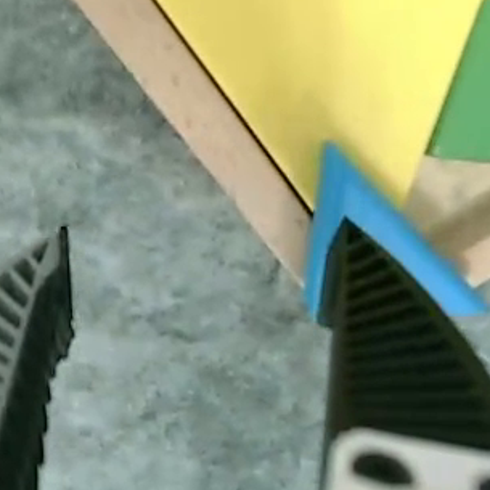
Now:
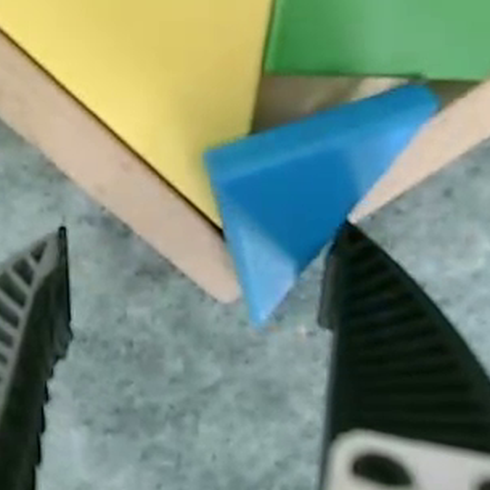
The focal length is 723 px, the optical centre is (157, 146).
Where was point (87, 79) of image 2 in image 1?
[281, 145]
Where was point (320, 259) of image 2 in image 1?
hidden
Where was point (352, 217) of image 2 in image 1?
[470, 281]
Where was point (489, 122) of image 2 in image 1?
out of view
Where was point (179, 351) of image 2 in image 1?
[292, 389]
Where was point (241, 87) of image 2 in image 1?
[403, 163]
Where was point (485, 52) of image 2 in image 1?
out of view
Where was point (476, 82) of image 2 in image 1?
out of view
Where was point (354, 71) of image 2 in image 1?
out of view
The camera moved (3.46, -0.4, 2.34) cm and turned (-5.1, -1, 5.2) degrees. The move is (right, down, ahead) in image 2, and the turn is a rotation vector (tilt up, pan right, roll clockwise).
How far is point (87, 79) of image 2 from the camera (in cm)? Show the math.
Match in image 1: (281, 145)
Lens distortion: small
Corrected for the turn = (281, 145) rotated by (5.1, 1, -5.2) degrees = (291, 69)
Disparity in x = 291 − 87 = 204 px
Pixels from centre = 291 − 157 = 134 px
Depth = (focal length × move right − pixels from centre × move ahead) / disparity = (723 × 3.46 − 134 × 2.34) / 204 = (2501.58 − 313.56) / 204 = 2188.02 / 204 = 10.7 cm
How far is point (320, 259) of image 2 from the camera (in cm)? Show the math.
Match in image 1: hidden, so can't triangulate
Depth ≈ 14.1 cm
